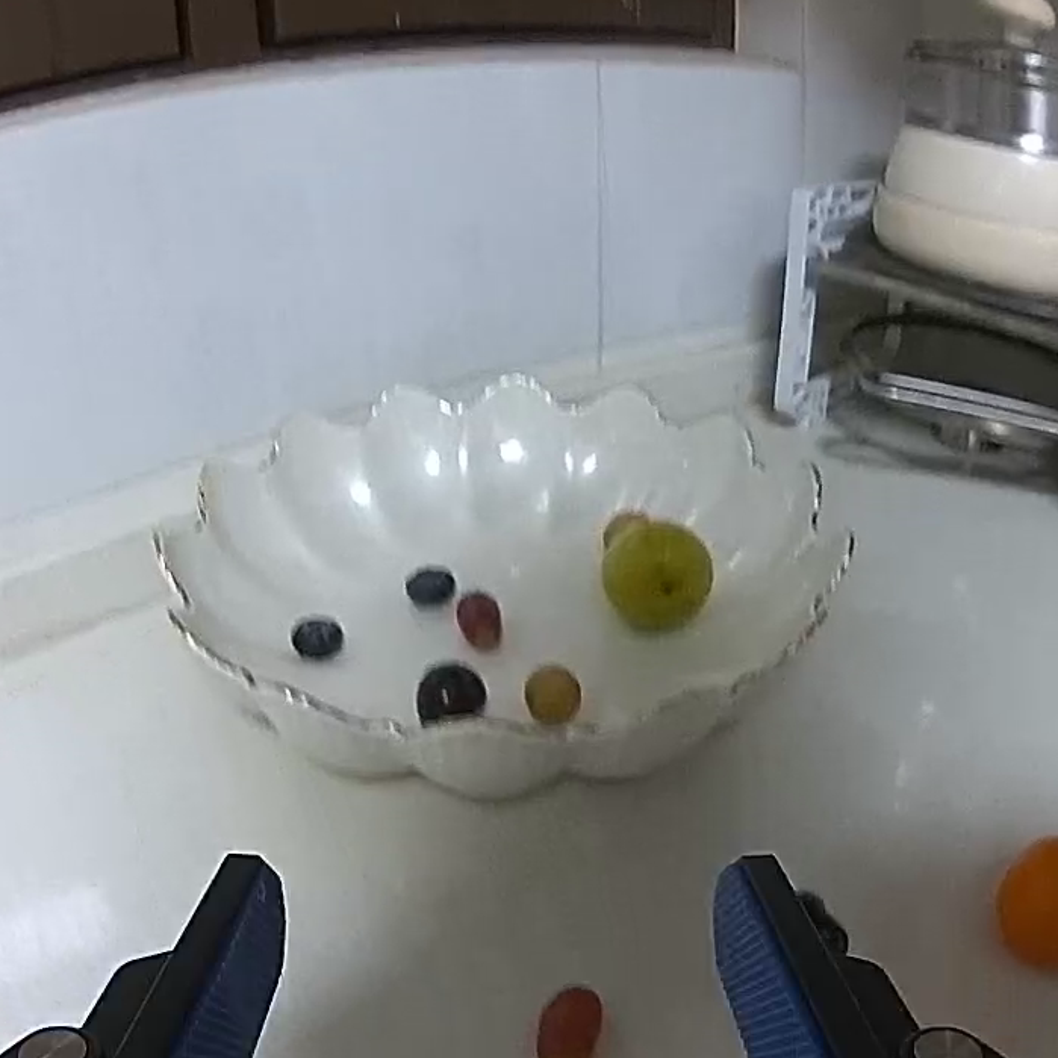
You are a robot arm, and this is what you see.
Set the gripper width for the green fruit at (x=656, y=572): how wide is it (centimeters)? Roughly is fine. 5 centimeters
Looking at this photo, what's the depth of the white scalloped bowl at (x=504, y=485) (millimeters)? 488 millimeters
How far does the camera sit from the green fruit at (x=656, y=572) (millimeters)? 387 millimeters
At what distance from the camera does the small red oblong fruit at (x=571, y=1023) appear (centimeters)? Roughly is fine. 25 centimeters
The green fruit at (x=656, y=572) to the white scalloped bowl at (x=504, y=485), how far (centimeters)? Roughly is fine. 13 centimeters
